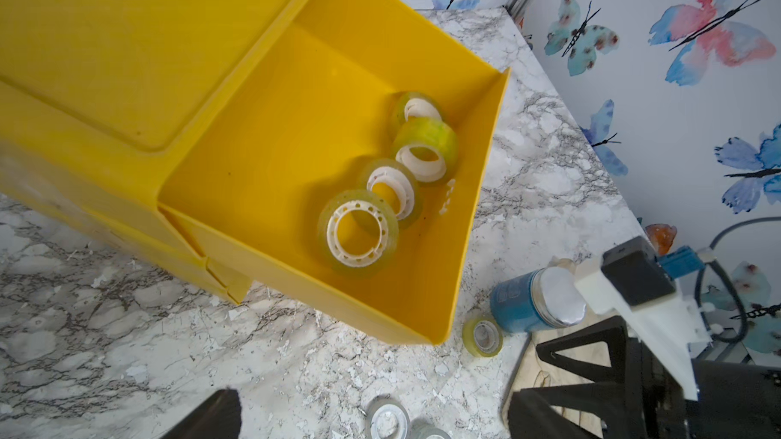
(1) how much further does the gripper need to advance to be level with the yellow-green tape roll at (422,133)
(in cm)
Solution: 13.3 centimetres
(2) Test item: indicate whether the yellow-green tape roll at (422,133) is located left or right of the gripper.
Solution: Right
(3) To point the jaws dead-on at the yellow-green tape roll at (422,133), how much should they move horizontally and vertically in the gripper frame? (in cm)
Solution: 3.2 centimetres right / 6.2 centimetres up
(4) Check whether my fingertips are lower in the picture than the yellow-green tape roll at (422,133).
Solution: Yes
